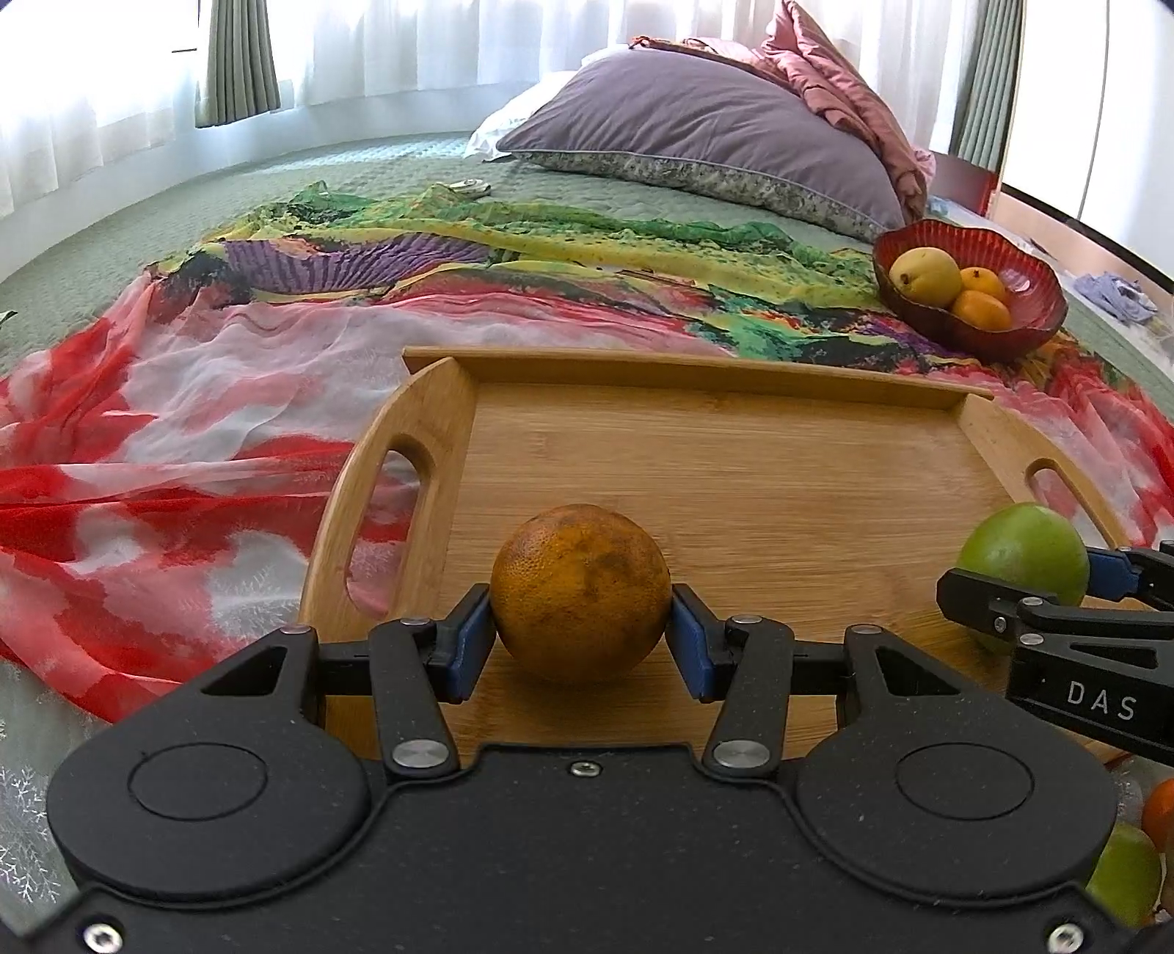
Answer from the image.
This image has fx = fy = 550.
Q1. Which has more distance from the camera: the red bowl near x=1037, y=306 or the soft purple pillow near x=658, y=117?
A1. soft purple pillow

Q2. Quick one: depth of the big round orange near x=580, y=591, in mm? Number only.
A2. 129

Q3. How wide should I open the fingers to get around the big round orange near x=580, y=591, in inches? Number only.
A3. 1.8

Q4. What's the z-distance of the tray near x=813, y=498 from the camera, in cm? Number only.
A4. 23.5

